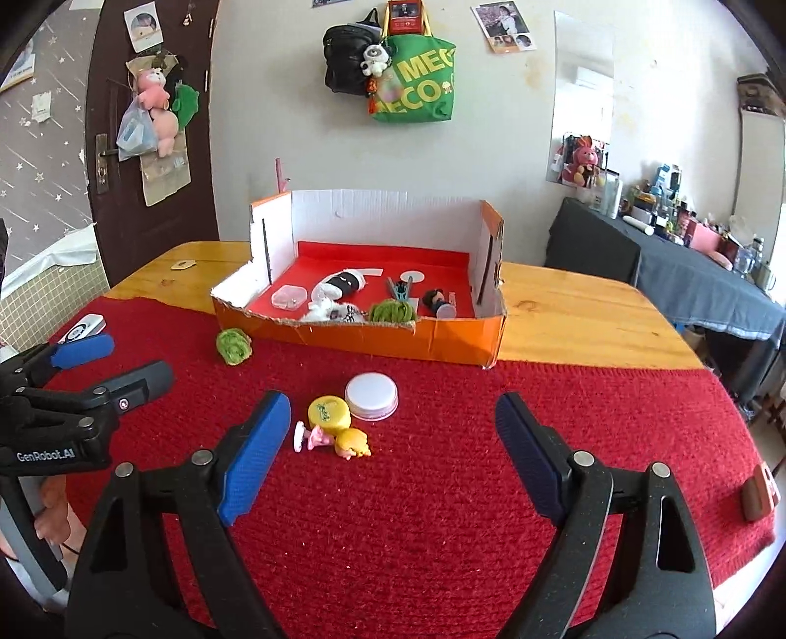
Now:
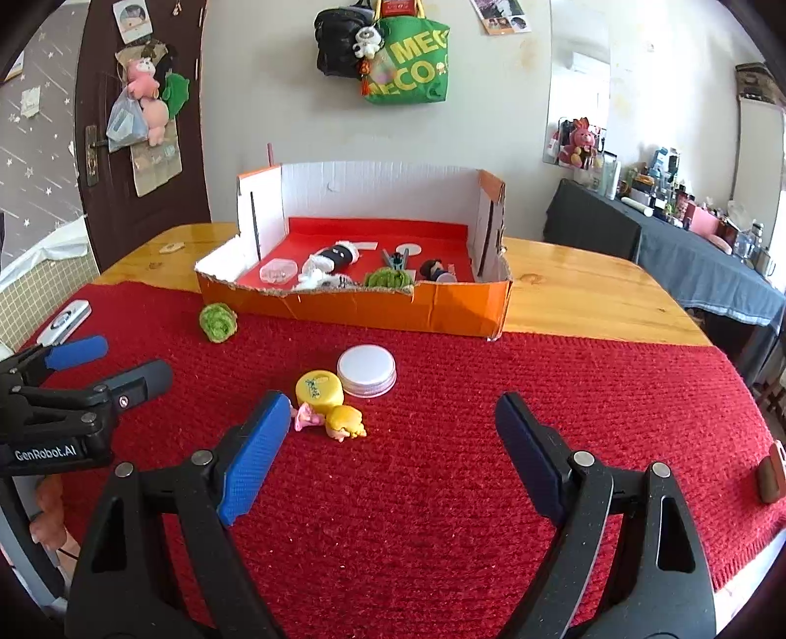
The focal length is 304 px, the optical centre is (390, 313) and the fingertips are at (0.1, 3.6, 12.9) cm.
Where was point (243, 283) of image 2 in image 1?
[258, 310]
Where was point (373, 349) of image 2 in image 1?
[377, 377]
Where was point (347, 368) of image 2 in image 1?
[354, 394]
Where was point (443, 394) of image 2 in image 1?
[440, 418]
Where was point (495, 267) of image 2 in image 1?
[492, 299]
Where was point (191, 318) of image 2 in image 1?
[206, 340]
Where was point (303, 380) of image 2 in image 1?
[315, 404]
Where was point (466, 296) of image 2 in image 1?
[463, 331]
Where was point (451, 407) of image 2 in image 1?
[446, 430]
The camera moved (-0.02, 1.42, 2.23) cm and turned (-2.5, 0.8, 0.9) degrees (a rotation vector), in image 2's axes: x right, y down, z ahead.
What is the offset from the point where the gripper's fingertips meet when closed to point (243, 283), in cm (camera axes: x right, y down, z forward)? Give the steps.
Same point in image 1: (258, 310)
Lens distortion: too large to triangulate
Depth by eye: about 29.6 cm
Right of the camera: about -15.6 cm
Down from the camera: about -3.2 cm
From the fingertips = (right, down, depth) - fingertips = (-15.6, -3.2, 29.6) - (0.1, 3.6, 12.9) = (-15.7, -6.8, 16.7) cm
Between the fingers? no
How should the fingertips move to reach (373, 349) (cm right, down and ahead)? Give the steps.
Same point in image 1: (377, 377)
Lens distortion: small
Corrected for the turn = (377, 377) rotated by (2.5, -0.8, -0.9) degrees = (374, 364)
Parallax in y = 364 - 349 = 15 px
Pixels from centre = 364 - 313 = 51 px
Depth = (focal length * move down - pixels from centre * move ahead) / parallax = (304 * 1.42 - 51 * 2.23) / 15 = (431.68 - 113.73) / 15 = 317.95 / 15 = 21.2 cm
Right of the camera = (x - centre x) * depth / focal length = (373 - 390) * 21.2 / 304 = -1.2 cm
Down from the camera = (y - centre y) * depth / focal length = (349 - 313) * 21.2 / 304 = 2.5 cm
From the fingertips = (right, down, depth) - fingertips = (-1.2, 2.5, 21.2) - (0.1, 3.6, 12.9) = (-1.3, -1.1, 8.3) cm
Between the fingers? no
